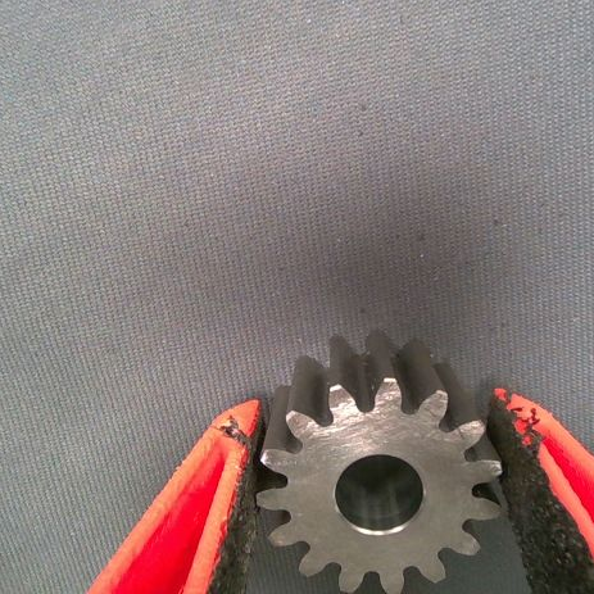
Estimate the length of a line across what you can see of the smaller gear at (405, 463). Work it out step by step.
Physical span ≈ 3.8 cm
Opposite edges: (262, 455), (499, 469)
Span in the image = √((499 − 262)² + (469 − 455)²) = 237 px
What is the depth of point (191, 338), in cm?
10.4
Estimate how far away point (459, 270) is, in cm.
10.3
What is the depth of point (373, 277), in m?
0.103
